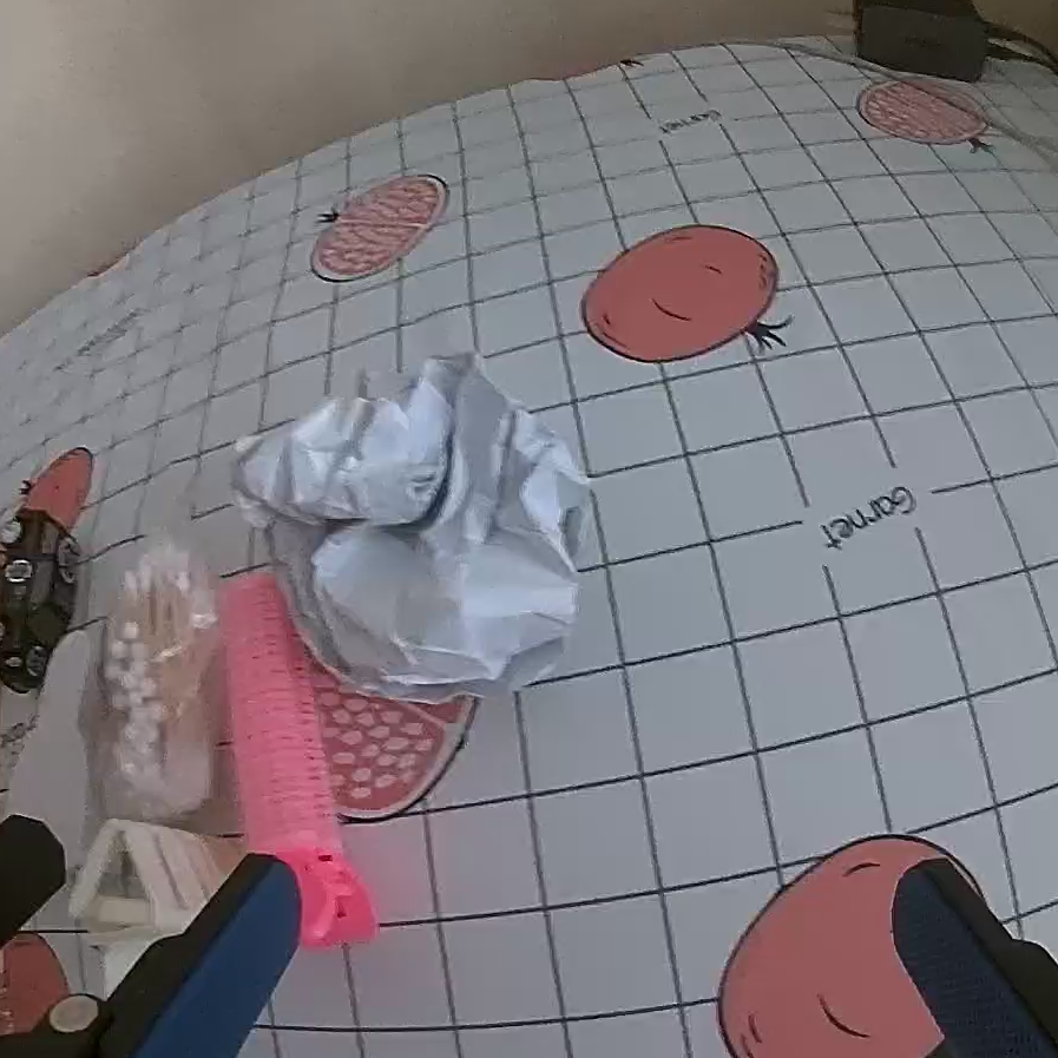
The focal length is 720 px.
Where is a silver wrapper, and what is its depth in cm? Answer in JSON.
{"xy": [424, 517], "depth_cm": 17.0}
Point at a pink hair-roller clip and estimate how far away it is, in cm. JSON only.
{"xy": [286, 794], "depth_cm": 17.5}
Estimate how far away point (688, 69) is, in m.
0.287
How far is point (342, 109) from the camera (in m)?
0.354
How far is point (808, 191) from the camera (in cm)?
24.0
